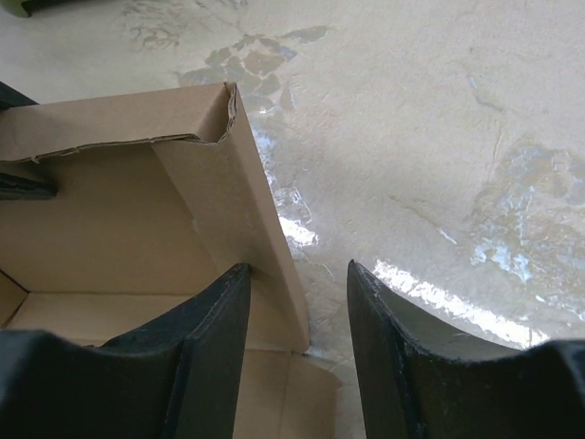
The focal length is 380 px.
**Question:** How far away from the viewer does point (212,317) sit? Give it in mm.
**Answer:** 89

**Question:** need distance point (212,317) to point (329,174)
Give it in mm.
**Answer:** 156

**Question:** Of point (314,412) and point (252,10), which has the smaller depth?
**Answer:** point (314,412)

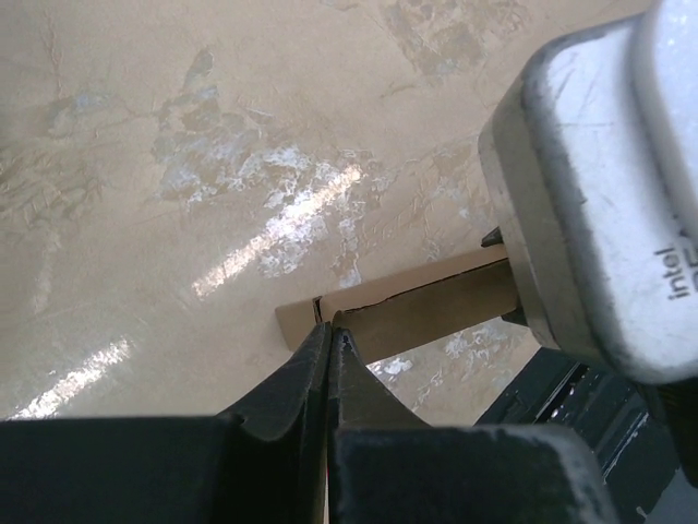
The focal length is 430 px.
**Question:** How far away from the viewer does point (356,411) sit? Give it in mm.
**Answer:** 78

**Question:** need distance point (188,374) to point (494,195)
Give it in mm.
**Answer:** 251

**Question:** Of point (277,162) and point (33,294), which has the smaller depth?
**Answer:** point (33,294)

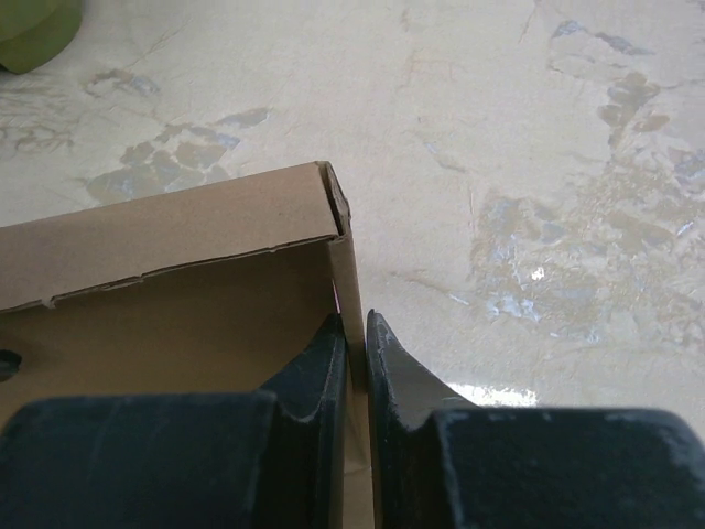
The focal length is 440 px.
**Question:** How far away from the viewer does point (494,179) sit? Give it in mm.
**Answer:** 264

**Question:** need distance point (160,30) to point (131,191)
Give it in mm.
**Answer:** 132

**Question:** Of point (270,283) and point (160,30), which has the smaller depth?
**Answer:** point (270,283)

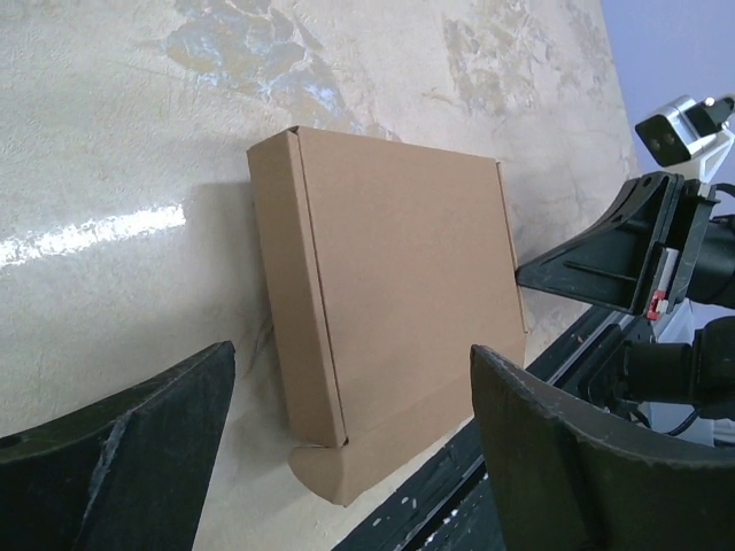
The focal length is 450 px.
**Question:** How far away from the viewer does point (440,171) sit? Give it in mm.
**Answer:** 263

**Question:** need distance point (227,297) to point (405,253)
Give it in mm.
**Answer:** 91

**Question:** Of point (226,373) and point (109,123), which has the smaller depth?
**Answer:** point (226,373)

